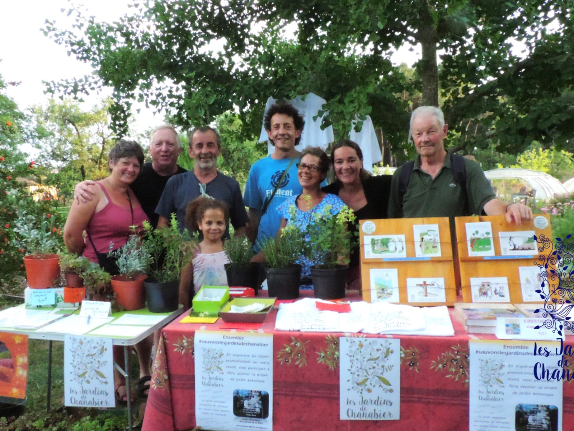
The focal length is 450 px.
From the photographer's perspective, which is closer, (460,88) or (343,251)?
(343,251)

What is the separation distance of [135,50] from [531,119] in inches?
101

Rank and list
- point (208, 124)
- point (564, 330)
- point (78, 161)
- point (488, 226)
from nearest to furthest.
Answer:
point (564, 330) → point (488, 226) → point (208, 124) → point (78, 161)

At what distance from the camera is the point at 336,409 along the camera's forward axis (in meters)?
1.74

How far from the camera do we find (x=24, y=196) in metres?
4.71

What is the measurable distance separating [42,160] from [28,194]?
72.2 ft

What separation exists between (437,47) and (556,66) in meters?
0.72

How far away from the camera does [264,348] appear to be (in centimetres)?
176

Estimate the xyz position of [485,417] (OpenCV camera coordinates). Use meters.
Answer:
(0.72, 0.73, 1.65)

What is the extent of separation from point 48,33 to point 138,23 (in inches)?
25.3

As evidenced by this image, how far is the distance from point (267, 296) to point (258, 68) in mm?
1582

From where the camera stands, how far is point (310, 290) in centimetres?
245

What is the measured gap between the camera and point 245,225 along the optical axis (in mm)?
2783

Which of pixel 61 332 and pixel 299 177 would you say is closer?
pixel 61 332

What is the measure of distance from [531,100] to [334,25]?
56.1 inches

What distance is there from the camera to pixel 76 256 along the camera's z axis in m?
2.44

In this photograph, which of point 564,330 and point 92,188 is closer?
point 564,330

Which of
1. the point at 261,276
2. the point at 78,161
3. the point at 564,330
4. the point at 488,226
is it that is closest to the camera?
the point at 564,330

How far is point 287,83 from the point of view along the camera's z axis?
3.03 metres

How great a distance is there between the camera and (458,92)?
3.29 metres

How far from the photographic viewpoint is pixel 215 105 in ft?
9.80

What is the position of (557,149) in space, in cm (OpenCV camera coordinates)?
(176, -43, 299)

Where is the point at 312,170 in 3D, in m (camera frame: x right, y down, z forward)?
(0.14, -0.24, 2.45)
